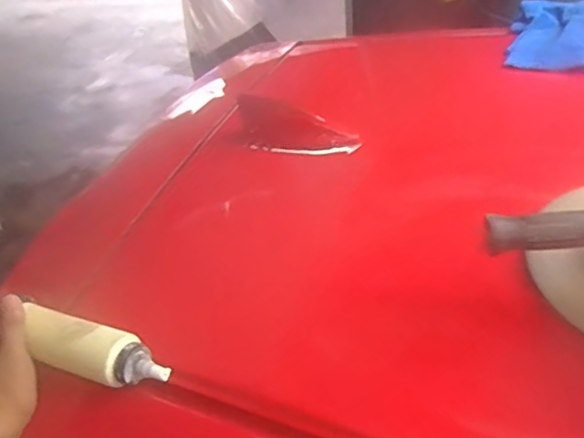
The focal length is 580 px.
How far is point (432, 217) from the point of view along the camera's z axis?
0.663m

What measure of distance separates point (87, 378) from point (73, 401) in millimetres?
31

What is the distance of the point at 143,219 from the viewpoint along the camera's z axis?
0.776 m

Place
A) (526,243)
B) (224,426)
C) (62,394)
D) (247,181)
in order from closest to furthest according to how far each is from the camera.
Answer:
(526,243)
(224,426)
(62,394)
(247,181)

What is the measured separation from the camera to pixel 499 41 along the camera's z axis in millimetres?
1020

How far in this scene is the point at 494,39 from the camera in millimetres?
1035

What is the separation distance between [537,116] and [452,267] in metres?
0.325

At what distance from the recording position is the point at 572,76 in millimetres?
868

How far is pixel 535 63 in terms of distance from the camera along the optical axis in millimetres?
911

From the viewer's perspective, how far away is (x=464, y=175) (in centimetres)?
69.9

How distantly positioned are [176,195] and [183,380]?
29.4cm

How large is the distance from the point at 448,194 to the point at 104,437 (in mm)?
456

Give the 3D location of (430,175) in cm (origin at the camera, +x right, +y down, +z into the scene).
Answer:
(16.9, -5.3, 70.7)

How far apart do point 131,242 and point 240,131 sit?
243mm

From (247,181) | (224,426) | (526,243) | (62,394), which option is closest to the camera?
(526,243)

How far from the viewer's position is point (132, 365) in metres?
0.568

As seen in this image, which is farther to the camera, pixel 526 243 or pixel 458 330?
pixel 458 330

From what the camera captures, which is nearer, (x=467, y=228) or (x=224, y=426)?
(x=224, y=426)

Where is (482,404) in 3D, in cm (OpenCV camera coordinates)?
(16.7, 16.3, 50.7)

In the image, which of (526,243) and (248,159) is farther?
(248,159)

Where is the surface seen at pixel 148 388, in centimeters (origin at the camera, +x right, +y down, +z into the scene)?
(-14.4, 17.0, 58.4)

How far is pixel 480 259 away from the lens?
1.978 feet
